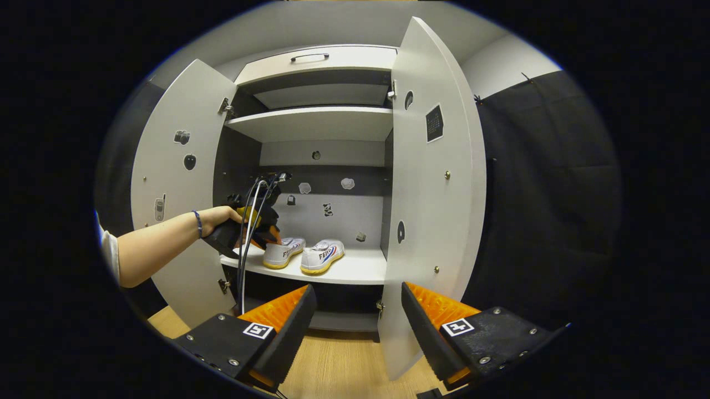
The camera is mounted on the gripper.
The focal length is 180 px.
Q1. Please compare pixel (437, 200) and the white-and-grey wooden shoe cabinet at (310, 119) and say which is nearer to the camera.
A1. Going with pixel (437, 200).

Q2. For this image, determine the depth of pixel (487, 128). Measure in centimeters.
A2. Looks like 76.0 centimeters.

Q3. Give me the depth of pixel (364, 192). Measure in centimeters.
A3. It's about 63.3 centimeters away.

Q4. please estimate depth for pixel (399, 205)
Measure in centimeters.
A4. It's roughly 30.2 centimeters from the lens.

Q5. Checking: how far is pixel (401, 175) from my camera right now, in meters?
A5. About 0.297 meters from the camera.

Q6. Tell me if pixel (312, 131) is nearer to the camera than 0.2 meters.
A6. No.

